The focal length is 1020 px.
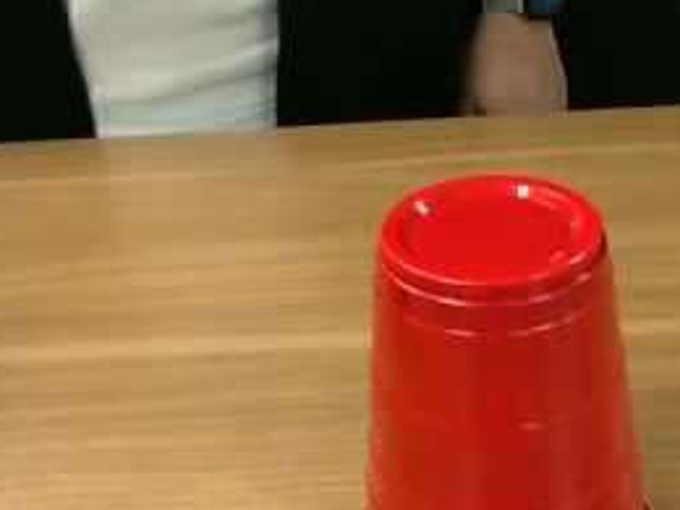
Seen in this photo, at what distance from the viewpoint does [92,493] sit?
37.6 centimetres

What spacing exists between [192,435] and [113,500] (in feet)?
0.13

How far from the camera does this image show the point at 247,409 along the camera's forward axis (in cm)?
40.7

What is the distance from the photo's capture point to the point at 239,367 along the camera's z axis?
0.43 m

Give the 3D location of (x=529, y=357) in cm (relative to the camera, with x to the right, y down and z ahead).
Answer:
(4.8, 2.6, 26.1)

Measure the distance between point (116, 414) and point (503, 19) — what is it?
394mm

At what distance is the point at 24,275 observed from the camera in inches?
20.38

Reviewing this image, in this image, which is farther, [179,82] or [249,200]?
[179,82]

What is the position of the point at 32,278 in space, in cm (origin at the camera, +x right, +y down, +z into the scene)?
(-15.2, 1.1, 51.4)

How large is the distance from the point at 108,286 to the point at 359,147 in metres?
0.18

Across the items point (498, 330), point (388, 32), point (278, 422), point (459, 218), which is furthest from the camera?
point (388, 32)

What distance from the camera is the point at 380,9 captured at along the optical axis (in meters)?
0.65

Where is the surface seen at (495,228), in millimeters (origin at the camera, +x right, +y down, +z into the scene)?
(43, -8, 280)

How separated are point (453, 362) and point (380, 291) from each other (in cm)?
3.0

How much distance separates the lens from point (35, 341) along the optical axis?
1.529 ft

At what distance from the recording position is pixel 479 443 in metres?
0.27

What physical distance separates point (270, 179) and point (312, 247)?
0.287 feet

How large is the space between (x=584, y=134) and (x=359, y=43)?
0.539 ft

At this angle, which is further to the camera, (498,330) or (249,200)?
(249,200)

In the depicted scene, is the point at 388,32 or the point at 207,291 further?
the point at 388,32

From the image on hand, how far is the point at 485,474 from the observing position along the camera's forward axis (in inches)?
10.67

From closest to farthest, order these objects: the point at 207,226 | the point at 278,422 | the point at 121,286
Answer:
the point at 278,422 → the point at 121,286 → the point at 207,226

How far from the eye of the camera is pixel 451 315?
0.26 m
